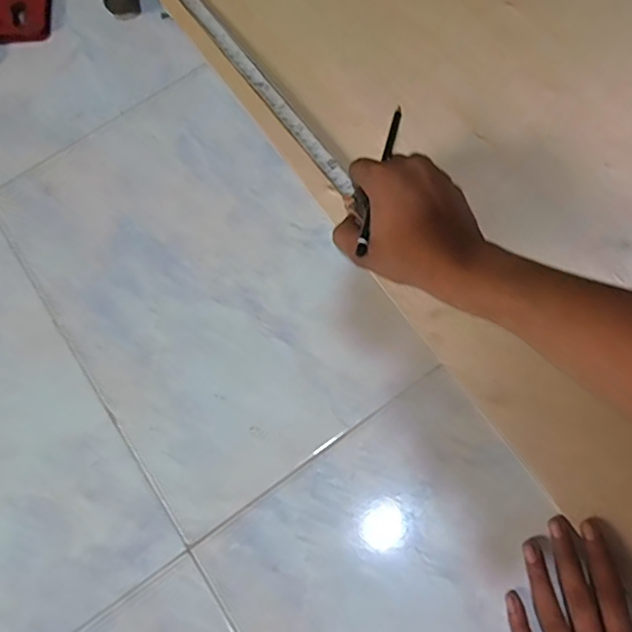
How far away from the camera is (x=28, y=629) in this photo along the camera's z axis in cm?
47.9

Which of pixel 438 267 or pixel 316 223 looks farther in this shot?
pixel 316 223

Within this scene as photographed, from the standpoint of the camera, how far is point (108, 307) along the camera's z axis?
1.752ft

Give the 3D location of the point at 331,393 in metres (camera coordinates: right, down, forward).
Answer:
(0.015, 0.069, 0.497)

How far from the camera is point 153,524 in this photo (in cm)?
48.7

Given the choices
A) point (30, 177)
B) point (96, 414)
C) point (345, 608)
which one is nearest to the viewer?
point (345, 608)

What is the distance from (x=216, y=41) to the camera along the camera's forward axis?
56.1 cm

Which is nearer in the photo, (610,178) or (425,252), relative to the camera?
(425,252)

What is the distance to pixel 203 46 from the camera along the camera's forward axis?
562 millimetres

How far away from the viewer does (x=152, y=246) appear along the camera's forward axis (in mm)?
546

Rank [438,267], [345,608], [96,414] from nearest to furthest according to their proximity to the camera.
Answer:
1. [438,267]
2. [345,608]
3. [96,414]

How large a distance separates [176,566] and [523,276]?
1.205ft

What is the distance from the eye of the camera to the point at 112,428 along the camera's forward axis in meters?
0.509

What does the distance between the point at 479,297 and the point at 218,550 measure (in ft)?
0.996

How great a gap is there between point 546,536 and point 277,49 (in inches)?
20.67

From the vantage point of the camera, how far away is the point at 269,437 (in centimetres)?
49.1

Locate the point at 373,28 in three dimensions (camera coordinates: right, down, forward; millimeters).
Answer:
(60, -296, 557)

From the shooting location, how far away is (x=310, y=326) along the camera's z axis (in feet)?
1.683

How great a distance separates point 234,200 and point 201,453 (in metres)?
0.240

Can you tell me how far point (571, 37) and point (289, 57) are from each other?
288 millimetres

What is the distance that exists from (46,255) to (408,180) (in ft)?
1.186

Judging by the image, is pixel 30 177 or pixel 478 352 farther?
pixel 30 177

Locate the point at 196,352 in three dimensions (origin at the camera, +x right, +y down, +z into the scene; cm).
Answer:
(-10.8, 3.3, 51.5)
